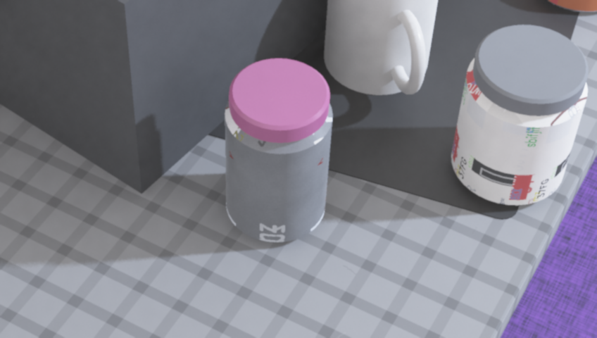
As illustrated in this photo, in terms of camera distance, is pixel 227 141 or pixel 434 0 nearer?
pixel 227 141

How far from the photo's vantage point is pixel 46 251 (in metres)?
0.81

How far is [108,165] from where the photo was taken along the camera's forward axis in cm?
85.1

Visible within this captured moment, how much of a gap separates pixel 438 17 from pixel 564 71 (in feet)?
0.66

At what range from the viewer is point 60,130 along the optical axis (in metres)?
0.86

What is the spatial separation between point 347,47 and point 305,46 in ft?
0.20

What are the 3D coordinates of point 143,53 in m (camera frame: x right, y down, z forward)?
(-0.095, -0.071, 0.761)

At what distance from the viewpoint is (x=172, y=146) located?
85.0 cm

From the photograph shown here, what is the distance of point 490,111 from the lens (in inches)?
31.21

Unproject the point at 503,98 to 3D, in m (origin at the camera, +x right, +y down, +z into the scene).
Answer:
(0.128, -0.044, 0.780)

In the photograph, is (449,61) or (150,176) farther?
(449,61)

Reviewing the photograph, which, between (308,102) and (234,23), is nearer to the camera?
(308,102)

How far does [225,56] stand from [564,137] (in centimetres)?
23.3

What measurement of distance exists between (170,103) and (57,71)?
0.08m

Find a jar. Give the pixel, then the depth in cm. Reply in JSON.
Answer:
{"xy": [277, 149], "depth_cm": 75.2}

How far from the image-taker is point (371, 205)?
0.85m

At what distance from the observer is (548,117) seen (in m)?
0.79

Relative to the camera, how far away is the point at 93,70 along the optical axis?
0.79 metres
